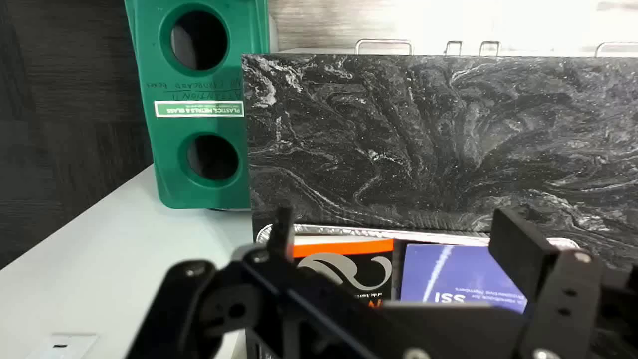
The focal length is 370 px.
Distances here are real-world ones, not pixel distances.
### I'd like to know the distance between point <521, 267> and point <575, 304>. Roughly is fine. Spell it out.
Fifty-one millimetres.

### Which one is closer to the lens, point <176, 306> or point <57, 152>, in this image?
Point <176, 306>.

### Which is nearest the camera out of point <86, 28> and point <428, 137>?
Point <428, 137>.

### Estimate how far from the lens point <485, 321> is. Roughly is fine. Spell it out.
Ninety millimetres.

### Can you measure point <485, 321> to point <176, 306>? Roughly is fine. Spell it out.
Seventy-seven millimetres.

